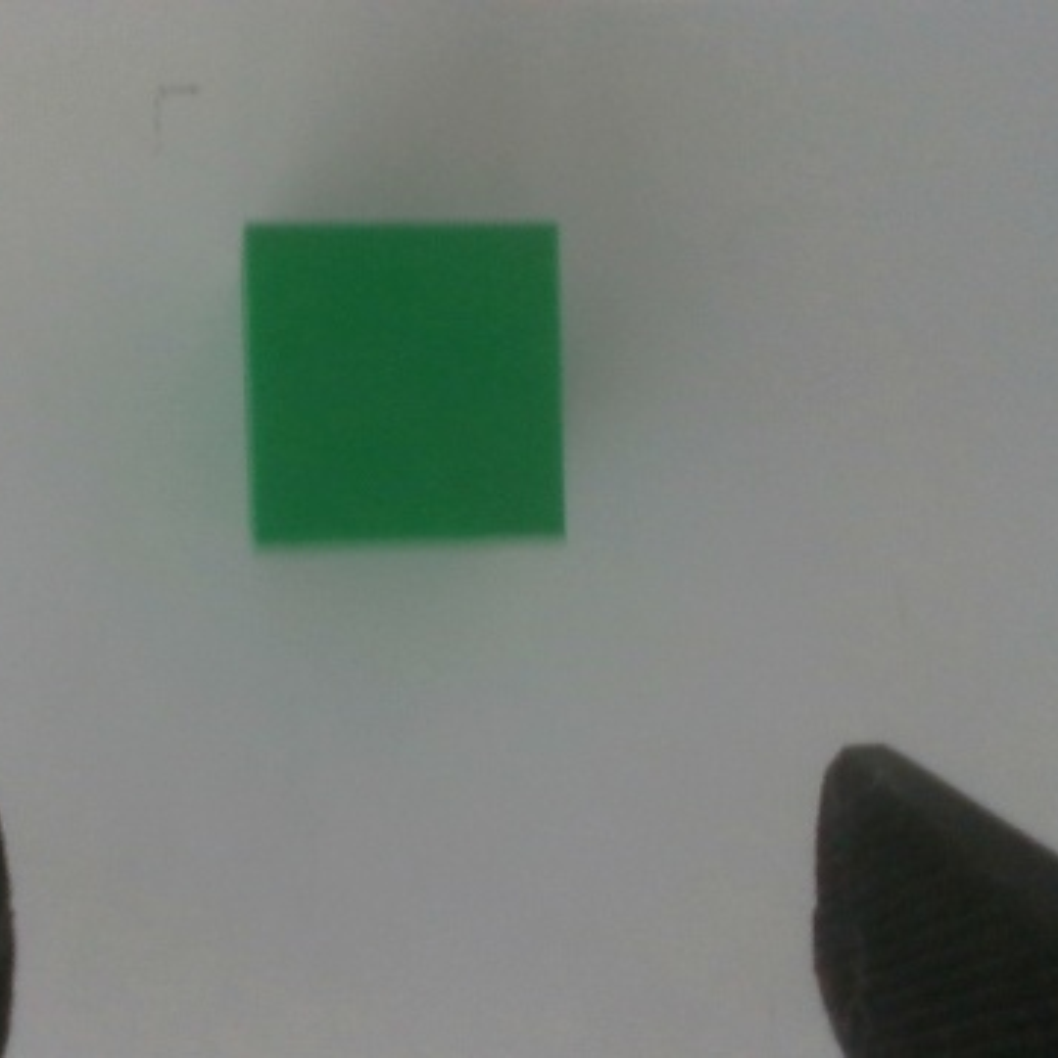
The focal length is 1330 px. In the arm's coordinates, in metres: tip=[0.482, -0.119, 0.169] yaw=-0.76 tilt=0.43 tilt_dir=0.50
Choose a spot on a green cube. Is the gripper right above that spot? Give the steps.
Green cube: at (401, 310)
Going straight down, the gripper lands at: (316, 706)
Gap right in the image: about 0.012 m
Gap up in the image: about 0.065 m
Image right, in the arm's axes = (cos(yaw), sin(yaw)) = (cos(-0.76), sin(-0.76)) = (0.725, -0.689)
Image up, in the arm's axes = (-sin(yaw), cos(yaw)) = (0.689, 0.725)
Move = gap right * image right + gap up * image up = 0.012 * (0.725, -0.689) + 0.065 * (0.689, 0.725) = (0.053, 0.039) m
Goal = tip + move = (0.482, -0.119) + (0.053, 0.039) = (0.535, -0.080) m
Distance to move = sqrt(0.053^2 + 0.039^2) = 0.066 m
Lined up (within 0.02 m)? 0.066 >= 0.02, so no
